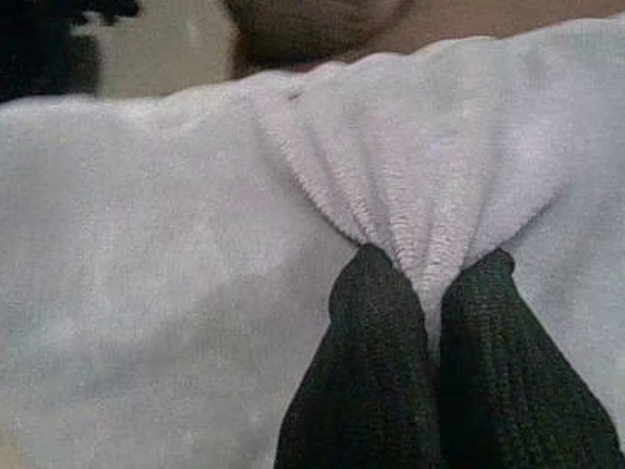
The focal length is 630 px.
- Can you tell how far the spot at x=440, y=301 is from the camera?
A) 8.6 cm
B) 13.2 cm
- A
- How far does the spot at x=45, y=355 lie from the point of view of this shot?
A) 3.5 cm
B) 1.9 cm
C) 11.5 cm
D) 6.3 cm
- C
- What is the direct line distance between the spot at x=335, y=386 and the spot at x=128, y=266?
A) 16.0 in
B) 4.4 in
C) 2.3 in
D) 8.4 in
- C
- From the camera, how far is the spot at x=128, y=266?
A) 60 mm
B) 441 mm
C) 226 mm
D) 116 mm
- D
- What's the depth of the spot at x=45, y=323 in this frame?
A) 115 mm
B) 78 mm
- A
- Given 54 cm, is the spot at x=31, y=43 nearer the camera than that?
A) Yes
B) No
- B
